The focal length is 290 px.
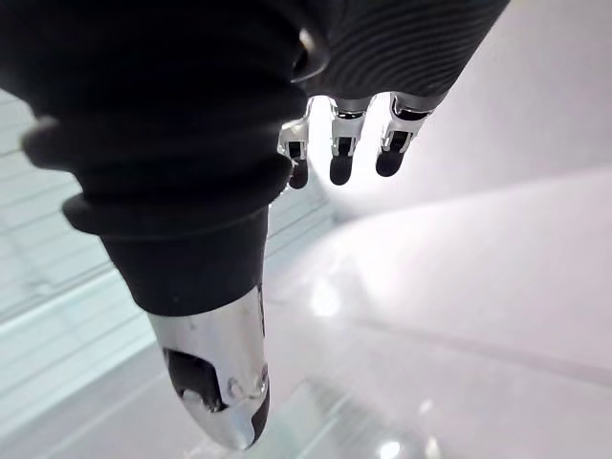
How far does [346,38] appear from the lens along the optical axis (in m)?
0.064

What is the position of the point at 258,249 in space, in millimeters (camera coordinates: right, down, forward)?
(-10, 2, 71)

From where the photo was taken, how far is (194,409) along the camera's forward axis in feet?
0.254

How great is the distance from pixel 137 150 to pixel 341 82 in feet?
0.198

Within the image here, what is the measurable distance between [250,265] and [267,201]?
0.016 metres

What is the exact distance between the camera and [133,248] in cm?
5.8

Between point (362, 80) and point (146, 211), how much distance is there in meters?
0.068

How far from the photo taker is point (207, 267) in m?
0.062

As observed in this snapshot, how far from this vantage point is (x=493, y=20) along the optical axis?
74mm

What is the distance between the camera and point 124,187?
5.3 centimetres

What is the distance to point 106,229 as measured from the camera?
2.13 inches

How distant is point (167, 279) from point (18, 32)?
0.045 meters

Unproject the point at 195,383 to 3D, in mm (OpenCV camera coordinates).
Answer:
(-26, 36, 73)

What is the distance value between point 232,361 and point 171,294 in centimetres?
2.5

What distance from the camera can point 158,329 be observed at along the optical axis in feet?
0.232

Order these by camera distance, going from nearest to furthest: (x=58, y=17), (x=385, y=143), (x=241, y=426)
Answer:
1. (x=58, y=17)
2. (x=241, y=426)
3. (x=385, y=143)

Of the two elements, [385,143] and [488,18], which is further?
[385,143]

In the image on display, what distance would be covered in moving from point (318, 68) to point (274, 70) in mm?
14

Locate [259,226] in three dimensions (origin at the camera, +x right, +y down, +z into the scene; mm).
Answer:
(-9, -3, 68)

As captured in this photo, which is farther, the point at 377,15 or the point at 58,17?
the point at 377,15

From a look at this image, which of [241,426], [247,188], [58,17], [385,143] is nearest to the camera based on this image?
[58,17]

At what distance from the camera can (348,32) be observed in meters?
0.062

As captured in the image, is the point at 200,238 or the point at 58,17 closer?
the point at 58,17
